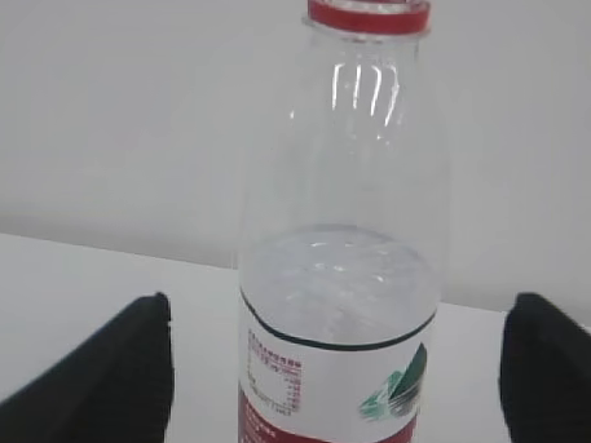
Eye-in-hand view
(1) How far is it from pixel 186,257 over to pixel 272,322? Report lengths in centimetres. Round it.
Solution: 27 cm
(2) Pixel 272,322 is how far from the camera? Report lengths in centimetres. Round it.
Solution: 18 cm
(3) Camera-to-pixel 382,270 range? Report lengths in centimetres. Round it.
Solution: 18 cm
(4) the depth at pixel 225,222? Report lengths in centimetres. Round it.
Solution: 42 cm
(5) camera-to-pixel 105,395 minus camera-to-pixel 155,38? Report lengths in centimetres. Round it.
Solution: -28 cm
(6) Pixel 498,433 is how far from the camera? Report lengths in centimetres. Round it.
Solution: 31 cm
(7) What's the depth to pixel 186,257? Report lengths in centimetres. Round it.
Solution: 44 cm
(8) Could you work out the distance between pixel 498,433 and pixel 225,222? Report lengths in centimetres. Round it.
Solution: 21 cm
